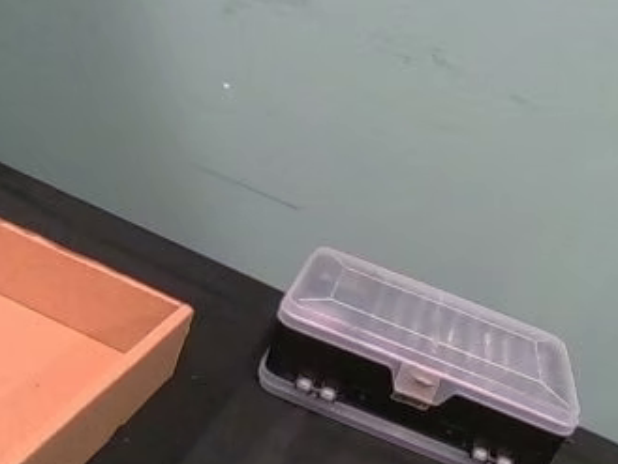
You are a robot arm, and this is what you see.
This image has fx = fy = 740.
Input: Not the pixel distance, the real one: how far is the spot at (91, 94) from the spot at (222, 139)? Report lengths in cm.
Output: 15.6 cm
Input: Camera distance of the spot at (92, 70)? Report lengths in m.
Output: 0.785 m
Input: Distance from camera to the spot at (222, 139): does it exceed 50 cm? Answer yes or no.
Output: yes
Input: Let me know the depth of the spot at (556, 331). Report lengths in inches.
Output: 27.8 in
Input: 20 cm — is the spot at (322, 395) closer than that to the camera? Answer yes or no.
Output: no
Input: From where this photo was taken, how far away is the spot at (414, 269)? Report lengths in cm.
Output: 73.4 cm
